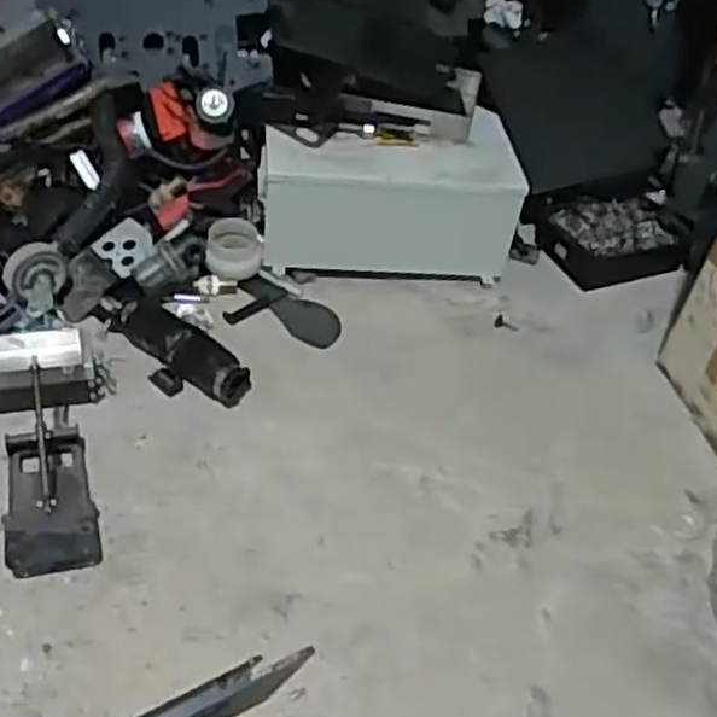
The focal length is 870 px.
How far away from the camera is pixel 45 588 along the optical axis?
104.6cm

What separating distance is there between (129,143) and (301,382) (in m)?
0.548

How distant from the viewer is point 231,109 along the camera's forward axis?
152.6cm

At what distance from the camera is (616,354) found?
4.783 ft

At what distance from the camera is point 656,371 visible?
1.422 metres

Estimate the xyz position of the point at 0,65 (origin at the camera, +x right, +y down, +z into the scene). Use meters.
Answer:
(-0.610, -0.499, 1.487)

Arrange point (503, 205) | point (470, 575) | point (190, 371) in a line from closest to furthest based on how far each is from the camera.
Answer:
1. point (470, 575)
2. point (190, 371)
3. point (503, 205)

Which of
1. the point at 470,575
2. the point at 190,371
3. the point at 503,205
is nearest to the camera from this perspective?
the point at 470,575

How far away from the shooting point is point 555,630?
3.540 feet

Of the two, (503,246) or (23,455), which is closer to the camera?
(23,455)

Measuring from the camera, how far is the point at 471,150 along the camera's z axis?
149.6 cm

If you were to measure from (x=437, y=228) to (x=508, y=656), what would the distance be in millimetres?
730

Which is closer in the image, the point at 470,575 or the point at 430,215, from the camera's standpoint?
the point at 470,575

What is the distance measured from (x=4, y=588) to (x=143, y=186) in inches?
30.40

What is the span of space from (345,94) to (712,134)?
64.1 centimetres

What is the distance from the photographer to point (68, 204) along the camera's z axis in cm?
144.6

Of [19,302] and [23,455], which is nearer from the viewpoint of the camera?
[23,455]

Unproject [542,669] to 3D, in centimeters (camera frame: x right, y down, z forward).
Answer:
(22.0, 37.2, 104.1)

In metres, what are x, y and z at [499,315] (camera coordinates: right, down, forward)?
(0.236, -0.072, 1.491)

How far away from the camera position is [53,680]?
96.2 cm

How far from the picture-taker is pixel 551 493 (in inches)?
48.24

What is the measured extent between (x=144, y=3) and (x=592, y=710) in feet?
4.482

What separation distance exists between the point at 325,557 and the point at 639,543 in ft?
1.399
